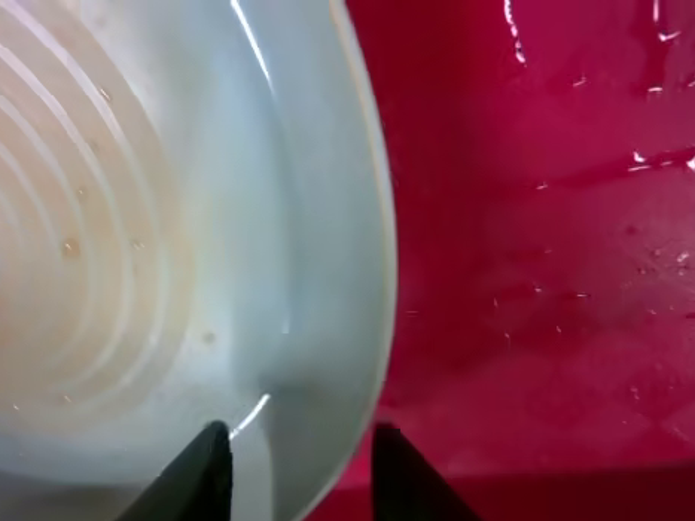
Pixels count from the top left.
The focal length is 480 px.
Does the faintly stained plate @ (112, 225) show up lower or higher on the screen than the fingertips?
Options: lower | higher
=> higher
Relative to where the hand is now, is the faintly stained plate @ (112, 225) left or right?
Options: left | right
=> left
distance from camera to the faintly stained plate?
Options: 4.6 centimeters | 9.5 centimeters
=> 9.5 centimeters
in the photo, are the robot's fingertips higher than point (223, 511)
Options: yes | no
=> yes
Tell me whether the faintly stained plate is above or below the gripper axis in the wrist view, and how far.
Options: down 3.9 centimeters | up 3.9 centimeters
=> up 3.9 centimeters
